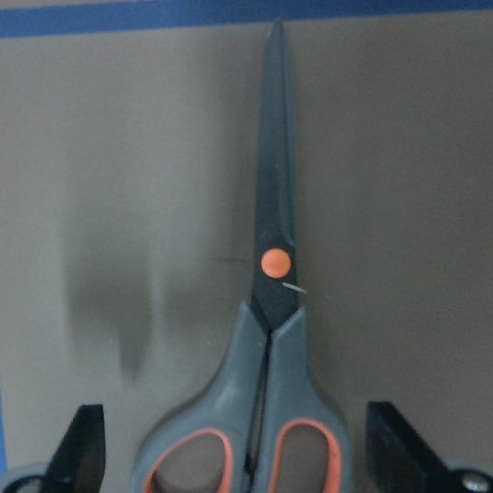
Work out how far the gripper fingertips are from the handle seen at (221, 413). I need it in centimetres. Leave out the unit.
1.5

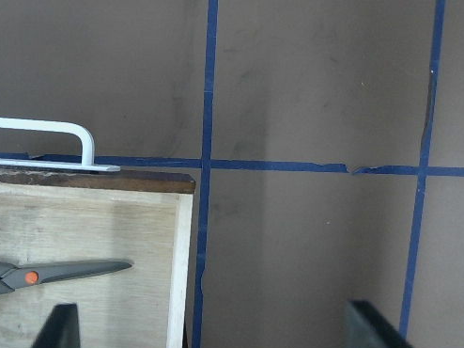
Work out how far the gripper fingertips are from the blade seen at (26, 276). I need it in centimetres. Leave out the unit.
23.8

